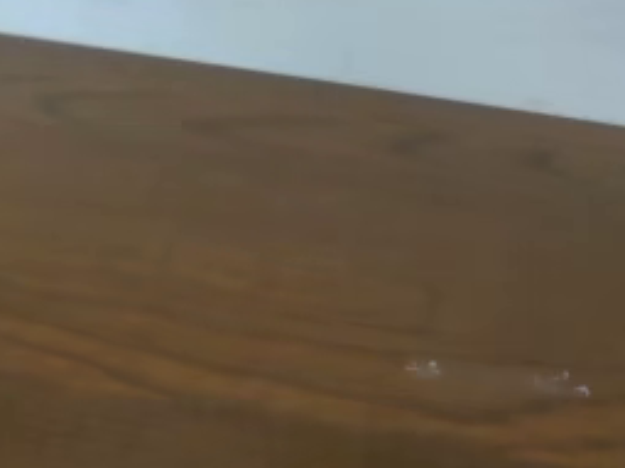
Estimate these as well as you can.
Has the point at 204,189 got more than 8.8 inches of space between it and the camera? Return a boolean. True
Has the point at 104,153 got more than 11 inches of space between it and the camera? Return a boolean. True
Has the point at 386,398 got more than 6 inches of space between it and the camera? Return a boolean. True
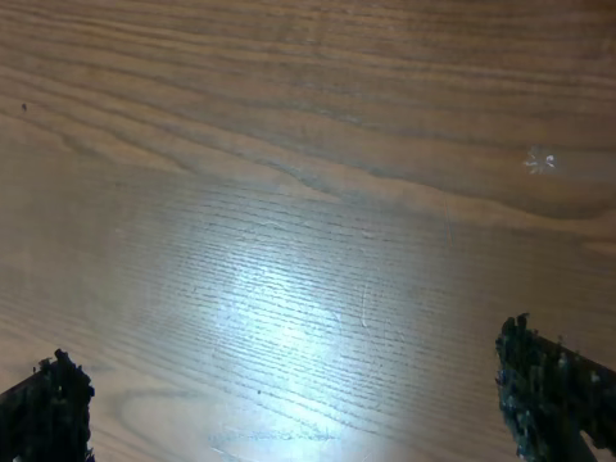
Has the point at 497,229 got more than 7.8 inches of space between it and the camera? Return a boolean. True
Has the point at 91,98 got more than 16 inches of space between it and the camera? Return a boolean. False
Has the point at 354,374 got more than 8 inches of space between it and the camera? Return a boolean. True
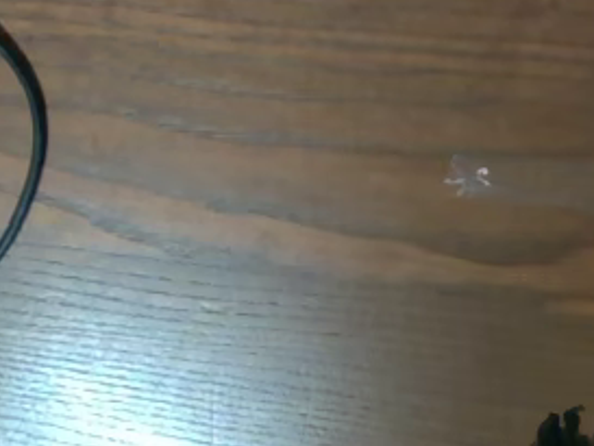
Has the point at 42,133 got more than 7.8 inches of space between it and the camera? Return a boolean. True
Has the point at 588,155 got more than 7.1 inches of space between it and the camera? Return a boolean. True
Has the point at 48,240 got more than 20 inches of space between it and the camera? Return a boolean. False
